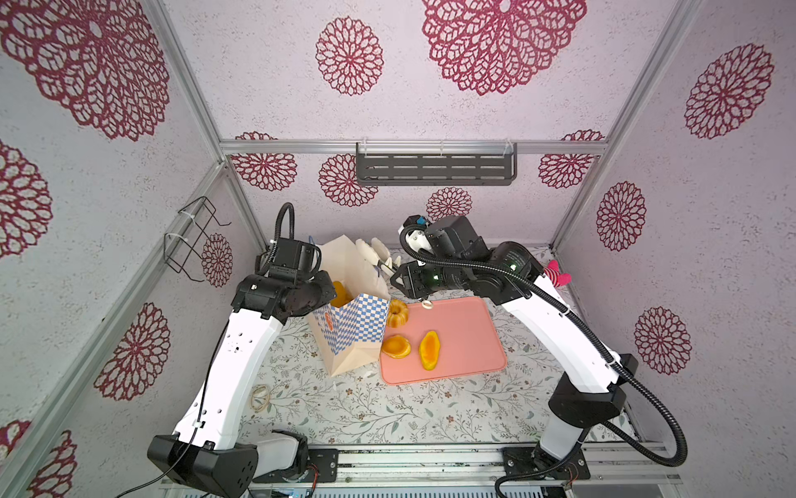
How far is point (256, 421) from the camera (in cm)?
82.2
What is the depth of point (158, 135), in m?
0.72
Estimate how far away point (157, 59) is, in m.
0.73
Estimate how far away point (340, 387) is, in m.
0.89
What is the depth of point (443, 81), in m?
0.82
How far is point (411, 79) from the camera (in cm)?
82.1
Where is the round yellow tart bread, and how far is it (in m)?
(396, 346), 0.907 m
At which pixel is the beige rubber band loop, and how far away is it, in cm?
(253, 391), 85.8 cm
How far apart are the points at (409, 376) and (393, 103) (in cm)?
77.8
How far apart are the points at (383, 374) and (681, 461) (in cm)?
65.0
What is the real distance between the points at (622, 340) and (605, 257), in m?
0.26
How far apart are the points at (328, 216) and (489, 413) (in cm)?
86.2
